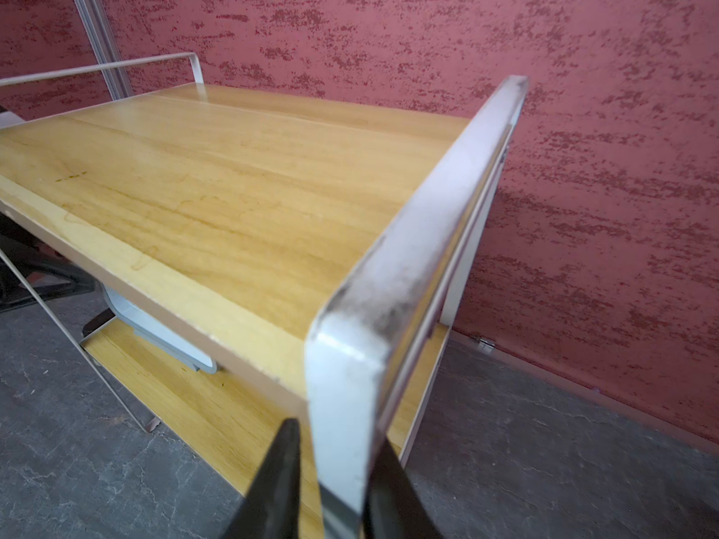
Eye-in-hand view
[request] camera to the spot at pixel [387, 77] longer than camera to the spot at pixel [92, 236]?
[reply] yes
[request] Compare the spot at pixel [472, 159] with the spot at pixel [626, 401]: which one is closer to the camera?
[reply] the spot at pixel [472, 159]
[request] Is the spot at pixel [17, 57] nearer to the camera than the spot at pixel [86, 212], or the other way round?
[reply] the spot at pixel [86, 212]
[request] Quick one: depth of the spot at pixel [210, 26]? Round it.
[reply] roughly 44 centimetres
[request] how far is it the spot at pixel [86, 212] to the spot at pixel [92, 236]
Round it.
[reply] roughly 2 centimetres
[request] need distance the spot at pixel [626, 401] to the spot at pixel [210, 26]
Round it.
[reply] roughly 80 centimetres
